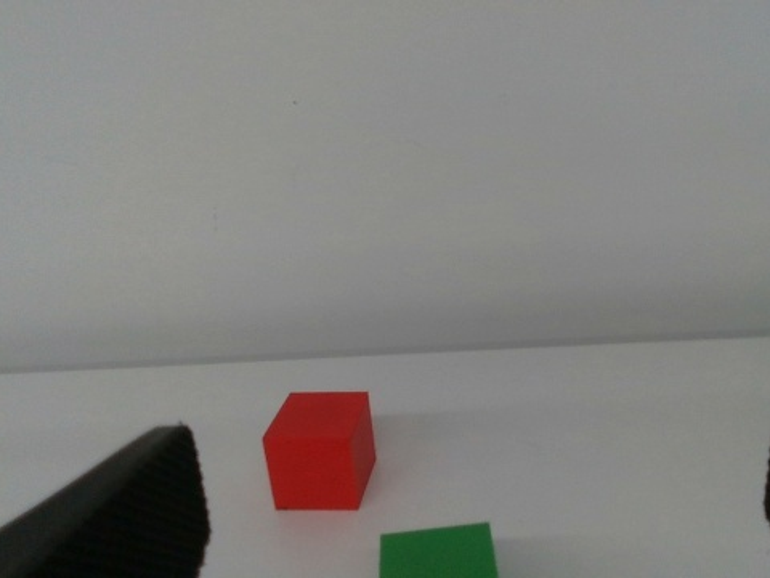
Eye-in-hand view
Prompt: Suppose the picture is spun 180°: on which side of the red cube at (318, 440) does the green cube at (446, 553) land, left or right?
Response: Left

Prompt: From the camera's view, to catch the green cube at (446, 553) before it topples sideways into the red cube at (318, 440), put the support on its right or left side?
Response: Left

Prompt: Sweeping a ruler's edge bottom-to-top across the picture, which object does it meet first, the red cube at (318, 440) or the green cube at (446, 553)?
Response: The green cube

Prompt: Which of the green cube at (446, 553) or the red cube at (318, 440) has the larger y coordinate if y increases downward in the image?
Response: The green cube

